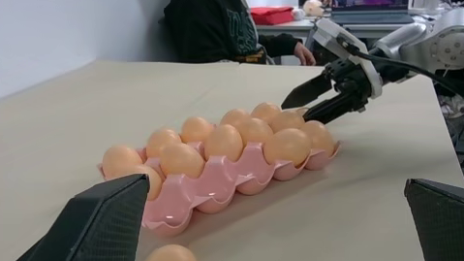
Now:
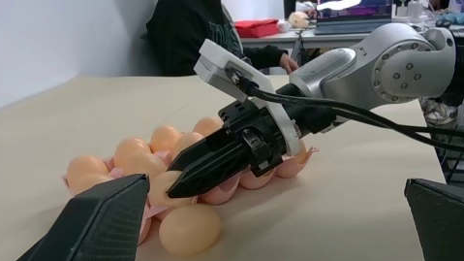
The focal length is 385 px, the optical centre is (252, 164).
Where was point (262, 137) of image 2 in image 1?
moved
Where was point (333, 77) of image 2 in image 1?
moved
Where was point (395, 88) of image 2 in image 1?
moved
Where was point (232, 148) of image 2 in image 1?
moved
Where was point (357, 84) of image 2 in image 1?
moved
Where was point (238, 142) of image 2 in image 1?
moved
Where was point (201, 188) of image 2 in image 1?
moved
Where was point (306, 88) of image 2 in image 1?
moved
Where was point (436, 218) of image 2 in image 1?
on the gripper
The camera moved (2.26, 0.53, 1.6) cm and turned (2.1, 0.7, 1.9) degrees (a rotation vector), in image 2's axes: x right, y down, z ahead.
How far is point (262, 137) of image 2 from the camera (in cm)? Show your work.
Match in image 1: it moved, so can't triangulate
Depth ≈ 30.3 cm
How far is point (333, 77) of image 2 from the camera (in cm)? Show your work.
Match in image 1: it moved, so can't triangulate
Depth ≈ 31.7 cm
